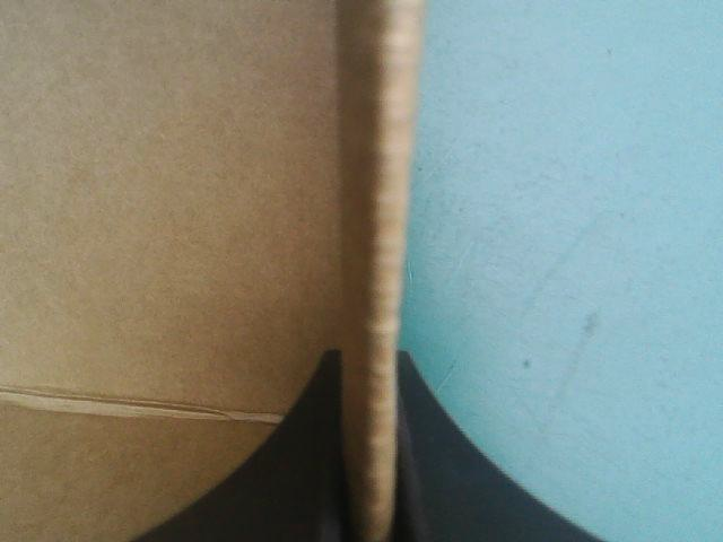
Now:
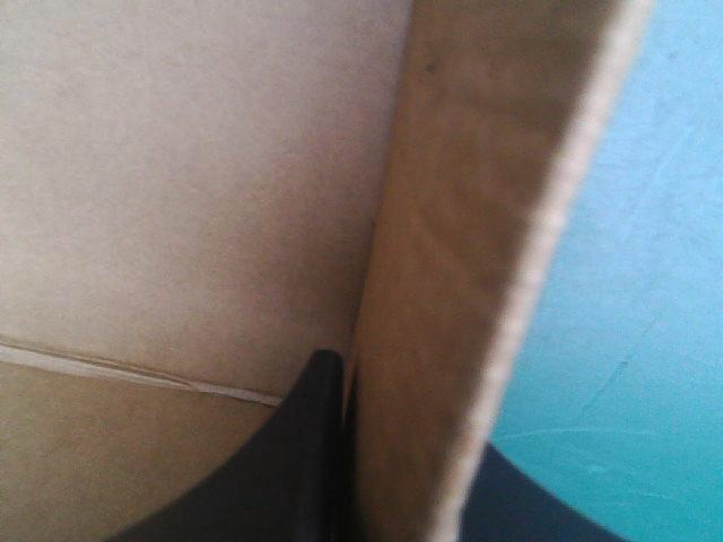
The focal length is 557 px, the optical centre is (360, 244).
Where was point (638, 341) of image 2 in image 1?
[456, 352]
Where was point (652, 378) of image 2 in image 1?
[465, 375]
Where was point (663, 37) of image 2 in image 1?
[454, 199]
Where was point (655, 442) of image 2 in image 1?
[471, 418]
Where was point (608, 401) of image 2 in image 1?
[442, 389]
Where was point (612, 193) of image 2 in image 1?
[436, 269]
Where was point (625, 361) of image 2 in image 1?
[450, 364]
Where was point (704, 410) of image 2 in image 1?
[497, 398]
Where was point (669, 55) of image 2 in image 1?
[457, 207]
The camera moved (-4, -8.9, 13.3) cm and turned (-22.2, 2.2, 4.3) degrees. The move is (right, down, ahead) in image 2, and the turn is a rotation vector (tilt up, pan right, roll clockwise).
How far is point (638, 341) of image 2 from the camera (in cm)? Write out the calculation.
Same point in image 1: (456, 352)
Lens distortion: small
With the camera's turn undone = (456, 352) rotated by (22.2, -2.2, -4.3) degrees = (434, 127)
Disparity in y = 127 − 341 = -214 px
Pixels from centre = 127 − 244 = -117 px
Depth = (focal length × move down − pixels from centre × move ahead) / disparity = (557 × (-8.9) − (-117) × 13.3) / (-214) = (-4957.3 − (-1556.1)) / (-214) = -3401.2 / (-214) = 15.9 cm
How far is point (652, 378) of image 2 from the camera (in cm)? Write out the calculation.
Same point in image 1: (465, 375)
Lens distortion: small
With the camera's turn undone = (465, 375) rotated by (22.2, -2.2, -4.3) degrees = (443, 149)
Disparity in y = 149 − 378 = -229 px
Pixels from centre = 149 − 244 = -95 px
Depth = (focal length × move down − pixels from centre × move ahead) / disparity = (557 × (-8.9) − (-95) × 13.3) / (-229) = (-4957.3 − (-1263.5)) / (-229) = -3693.8 / (-229) = 16.1 cm
